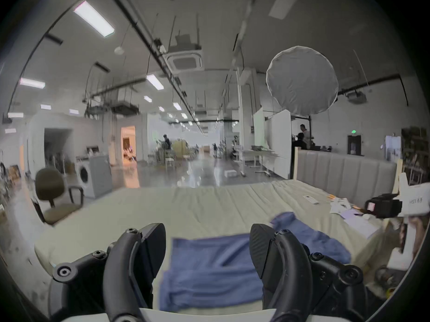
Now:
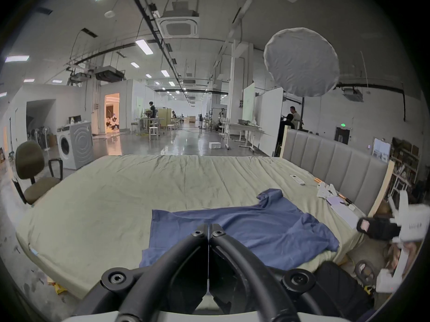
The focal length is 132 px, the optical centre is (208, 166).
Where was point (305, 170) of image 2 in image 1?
[319, 188]
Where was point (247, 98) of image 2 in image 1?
[257, 123]
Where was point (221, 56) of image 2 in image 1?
[228, 85]
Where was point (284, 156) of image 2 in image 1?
[298, 178]
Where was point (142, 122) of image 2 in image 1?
[158, 154]
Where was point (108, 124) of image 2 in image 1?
[125, 155]
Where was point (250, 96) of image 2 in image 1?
[260, 120]
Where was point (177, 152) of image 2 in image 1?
[193, 182]
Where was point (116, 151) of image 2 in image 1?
[134, 181]
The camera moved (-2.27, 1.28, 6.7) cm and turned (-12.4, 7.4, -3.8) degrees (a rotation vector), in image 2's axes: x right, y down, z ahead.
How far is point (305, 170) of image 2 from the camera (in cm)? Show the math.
In image 1: (319, 188)
Lens distortion: too large to triangulate
Depth: about 102.6 cm
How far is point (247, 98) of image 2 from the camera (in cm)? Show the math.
In image 1: (257, 123)
Lens distortion: too large to triangulate
Depth: about 414.1 cm
